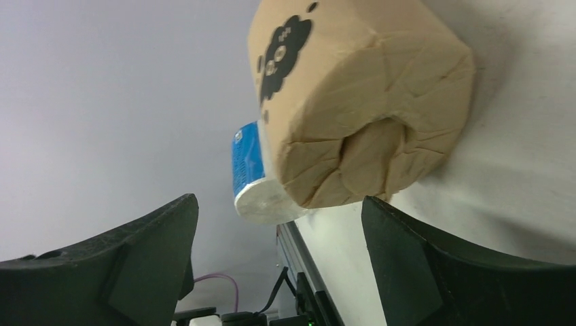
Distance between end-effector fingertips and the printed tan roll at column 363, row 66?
The gap is 7.5 cm.
